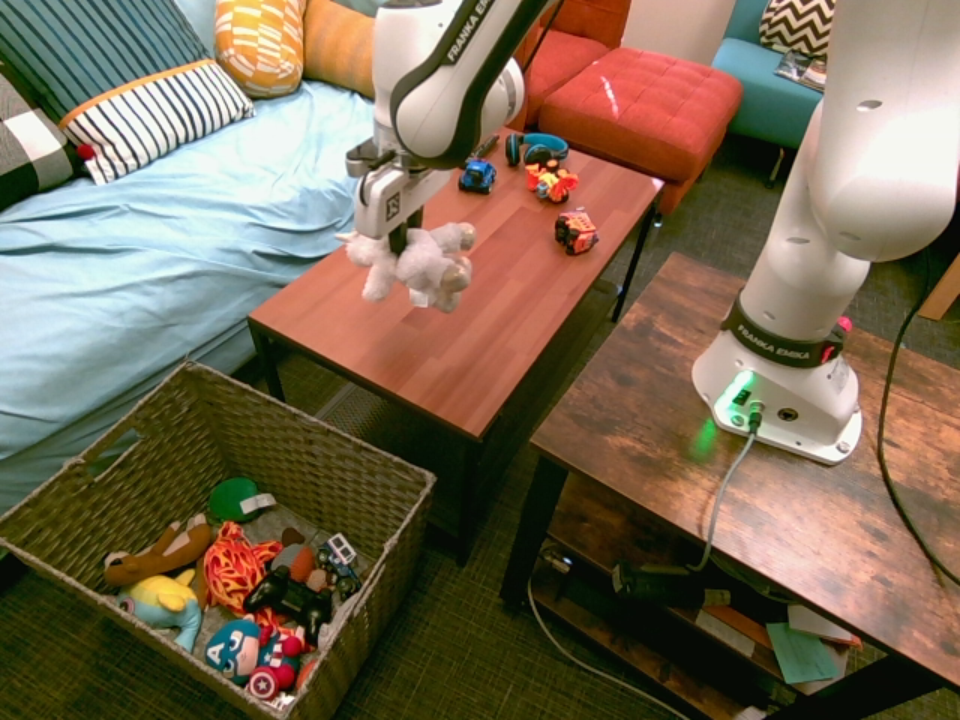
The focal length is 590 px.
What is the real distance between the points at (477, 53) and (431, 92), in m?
0.058
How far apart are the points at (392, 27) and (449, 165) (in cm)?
16.3
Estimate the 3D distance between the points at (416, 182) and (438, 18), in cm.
20.1
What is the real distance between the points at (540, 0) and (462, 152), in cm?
15.1
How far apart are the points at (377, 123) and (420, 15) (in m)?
0.134
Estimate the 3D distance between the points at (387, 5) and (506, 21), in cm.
18.7
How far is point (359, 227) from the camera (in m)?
0.740
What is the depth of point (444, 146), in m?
0.591
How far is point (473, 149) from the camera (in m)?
0.600
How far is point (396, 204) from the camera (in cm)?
74.7
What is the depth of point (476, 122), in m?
0.578
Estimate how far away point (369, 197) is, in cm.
70.9
